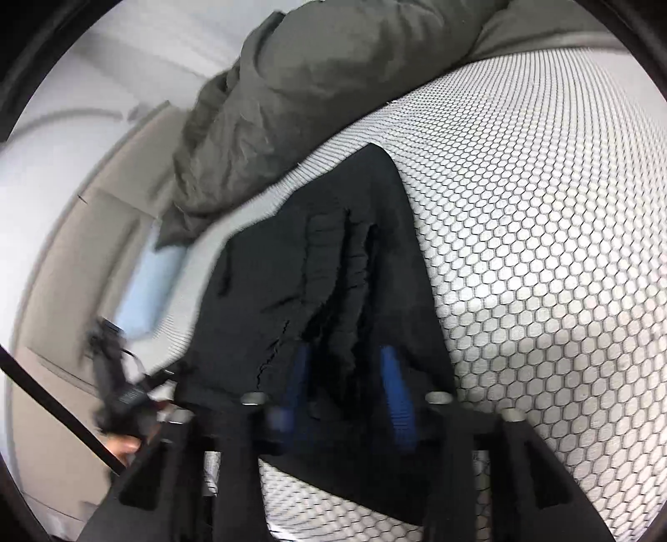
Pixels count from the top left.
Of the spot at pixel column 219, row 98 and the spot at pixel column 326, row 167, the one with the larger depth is the spot at pixel column 219, row 98.
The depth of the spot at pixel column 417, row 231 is 19.9 cm.
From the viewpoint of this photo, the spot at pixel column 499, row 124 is 18.7 cm away.
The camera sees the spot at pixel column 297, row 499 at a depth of 14.0 cm.
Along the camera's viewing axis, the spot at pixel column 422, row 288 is 17.2 cm out.
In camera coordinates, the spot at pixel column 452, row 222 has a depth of 18.1 cm.
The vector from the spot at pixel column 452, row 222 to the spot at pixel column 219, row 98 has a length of 93.2 cm.
